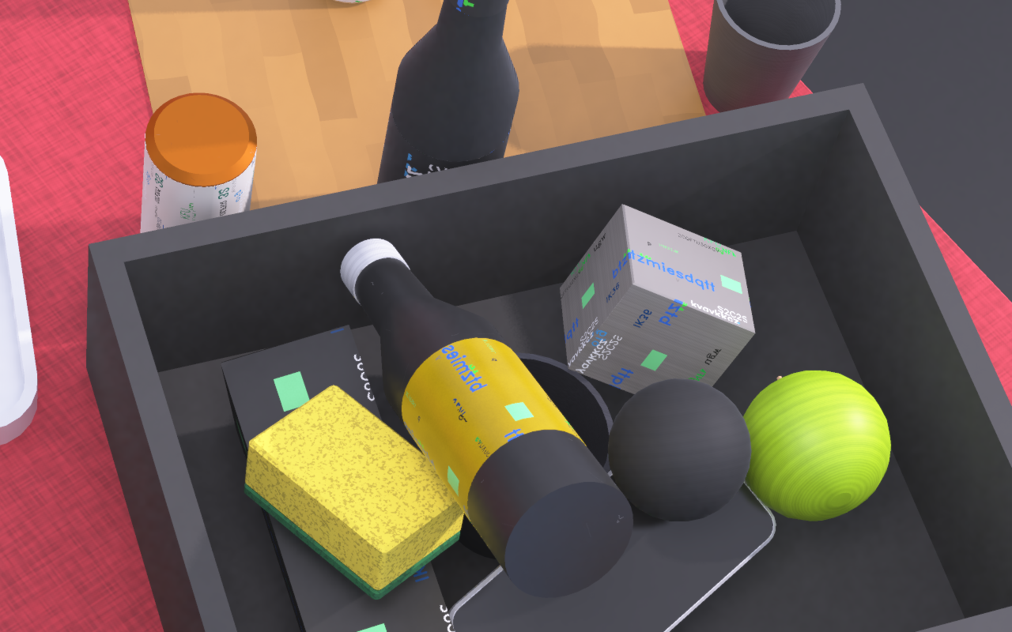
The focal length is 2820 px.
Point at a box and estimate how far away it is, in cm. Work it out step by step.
Pixel: (655, 305)
Edges: (569, 275), (743, 347)
Apparent span = sqrt((743 - 569)**2 + (347 - 275)**2) = 188 px
Physical span ~ 9.7 cm
Distance from the camera = focal length * physical span / apparent span = 2820 * 9.7 / 188 = 145.5 cm
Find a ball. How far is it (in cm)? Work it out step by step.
Pixel: (679, 449)
Edges: (679, 378), (679, 521)
Apparent span = 521 - 378 = 143 px
Physical span ~ 6.6 cm
Distance from the camera = focal length * physical span / apparent span = 2820 * 6.6 / 143 = 130.2 cm
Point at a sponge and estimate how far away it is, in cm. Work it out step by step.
Pixel: (353, 491)
Edges: (274, 424), (435, 556)
Apparent span = sqrt((435 - 274)**2 + (556 - 424)**2) = 208 px
Physical span ~ 9.5 cm
Distance from the camera = focal length * physical span / apparent span = 2820 * 9.5 / 208 = 128.8 cm
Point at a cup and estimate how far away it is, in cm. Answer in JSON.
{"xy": [757, 62], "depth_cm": 148.9}
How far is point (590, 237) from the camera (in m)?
1.446
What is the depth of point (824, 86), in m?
2.654
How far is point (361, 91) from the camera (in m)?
1.524
